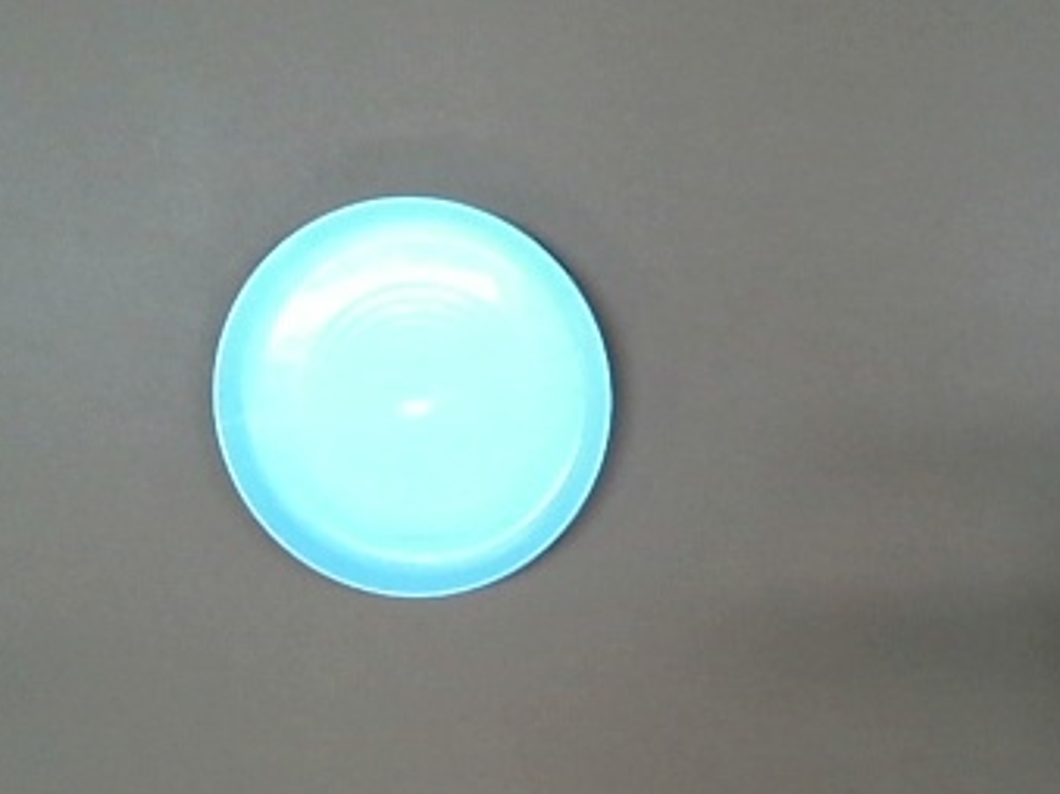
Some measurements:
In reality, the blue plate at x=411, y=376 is 18.7 centimetres wide.
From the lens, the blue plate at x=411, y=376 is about 57.6 centimetres away.
